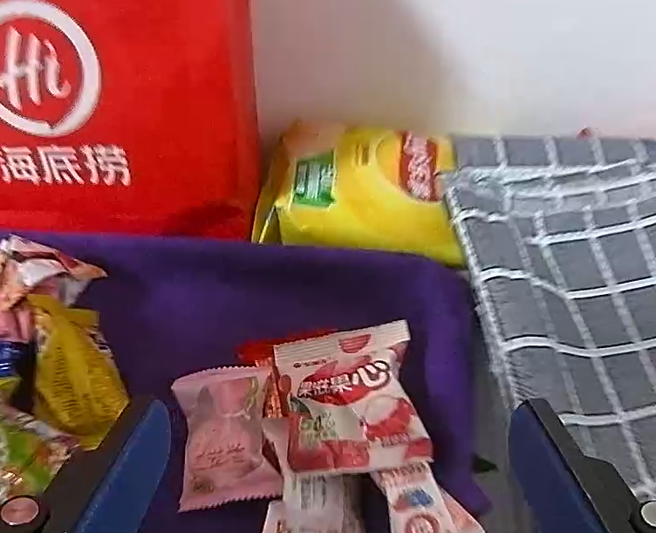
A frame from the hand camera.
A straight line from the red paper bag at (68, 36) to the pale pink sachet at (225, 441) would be 8 inches long.
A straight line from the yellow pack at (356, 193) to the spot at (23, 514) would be 12 inches long.
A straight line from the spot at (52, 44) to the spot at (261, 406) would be 8 inches long.
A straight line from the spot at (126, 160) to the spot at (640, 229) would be 13 inches long.
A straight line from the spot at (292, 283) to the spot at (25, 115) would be 7 inches long.
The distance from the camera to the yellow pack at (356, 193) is 13 inches.
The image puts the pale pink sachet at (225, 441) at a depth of 10 inches.
